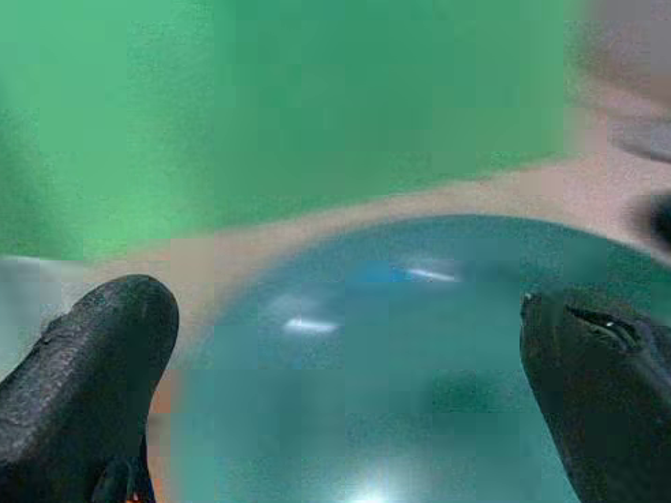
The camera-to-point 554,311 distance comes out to 9.1 cm.
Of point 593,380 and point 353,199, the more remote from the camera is point 353,199.
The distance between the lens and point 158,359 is 9.0 cm.
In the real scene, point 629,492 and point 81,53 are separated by 37.8 cm, point to point.
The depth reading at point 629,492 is 7.2 cm.
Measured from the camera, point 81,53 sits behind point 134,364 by 27.2 cm.
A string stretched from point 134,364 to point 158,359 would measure 1.1 cm.
